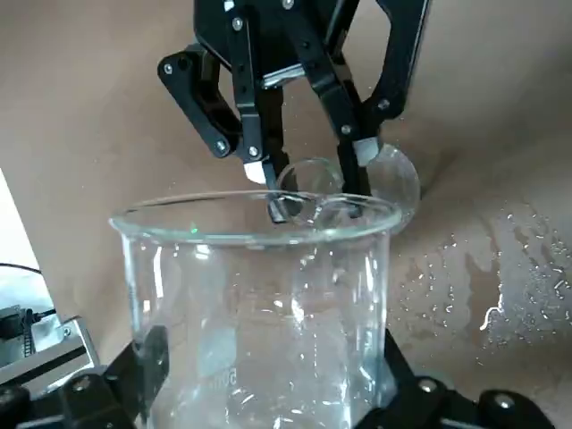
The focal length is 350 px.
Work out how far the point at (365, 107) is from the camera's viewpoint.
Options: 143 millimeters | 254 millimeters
143 millimeters

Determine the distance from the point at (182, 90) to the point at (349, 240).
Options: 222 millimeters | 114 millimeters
114 millimeters

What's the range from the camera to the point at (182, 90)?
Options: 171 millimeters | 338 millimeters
171 millimeters

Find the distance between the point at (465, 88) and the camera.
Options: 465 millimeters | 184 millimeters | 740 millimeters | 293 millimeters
293 millimeters

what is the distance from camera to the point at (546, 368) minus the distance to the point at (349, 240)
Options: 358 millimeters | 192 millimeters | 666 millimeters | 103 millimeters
103 millimeters

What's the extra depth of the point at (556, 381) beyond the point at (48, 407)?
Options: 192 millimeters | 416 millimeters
192 millimeters

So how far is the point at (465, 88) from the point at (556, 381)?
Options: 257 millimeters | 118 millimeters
257 millimeters

